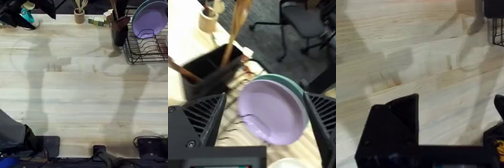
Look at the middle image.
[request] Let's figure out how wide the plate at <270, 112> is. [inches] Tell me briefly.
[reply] Close to 6.9 inches.
